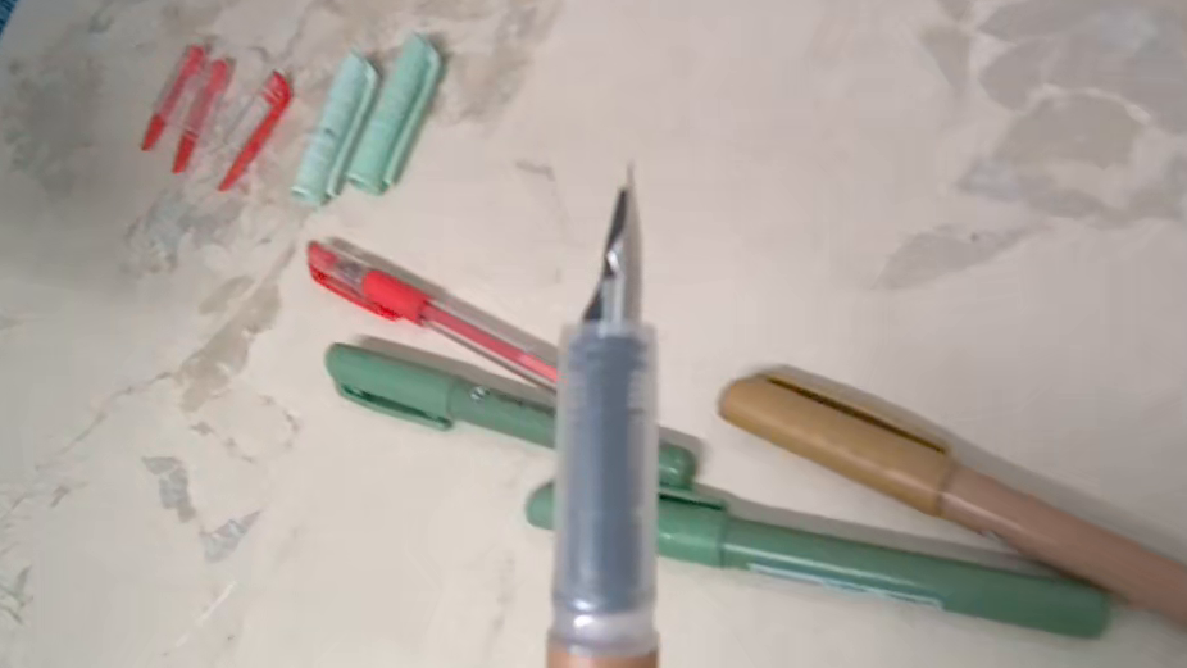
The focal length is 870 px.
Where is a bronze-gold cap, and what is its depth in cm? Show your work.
Pixel: (826, 428)
Edges: (731, 384), (945, 482)
Apparent size = sqrt((945 - 731)**2 + (482 - 384)**2) = 235 px
Actual size ~ 5.5 cm
Depth = focal length * actual size / apparent size = 870 * 5.5 / 235 = 20.4 cm
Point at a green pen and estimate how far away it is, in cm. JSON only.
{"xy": [705, 535], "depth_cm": 21.1}
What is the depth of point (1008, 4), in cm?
22.5
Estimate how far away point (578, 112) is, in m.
0.28
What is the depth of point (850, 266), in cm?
22.5
